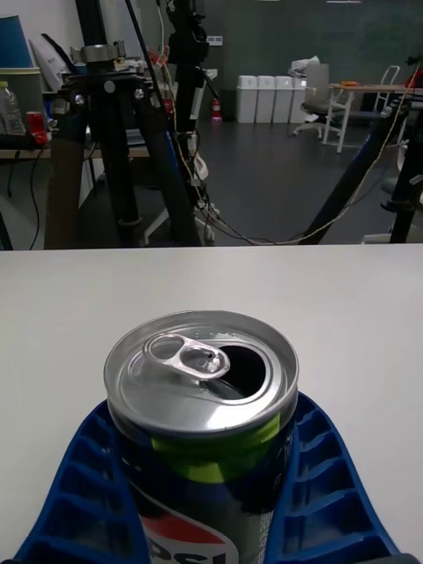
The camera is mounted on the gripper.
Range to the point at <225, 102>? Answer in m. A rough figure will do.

6.0

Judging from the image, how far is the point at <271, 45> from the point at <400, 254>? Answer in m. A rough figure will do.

6.7

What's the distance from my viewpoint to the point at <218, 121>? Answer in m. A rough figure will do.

6.2

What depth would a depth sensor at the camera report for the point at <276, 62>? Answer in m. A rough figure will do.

5.8

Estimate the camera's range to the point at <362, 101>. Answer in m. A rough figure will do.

5.9

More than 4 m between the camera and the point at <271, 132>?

yes

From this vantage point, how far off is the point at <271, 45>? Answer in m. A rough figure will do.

5.7

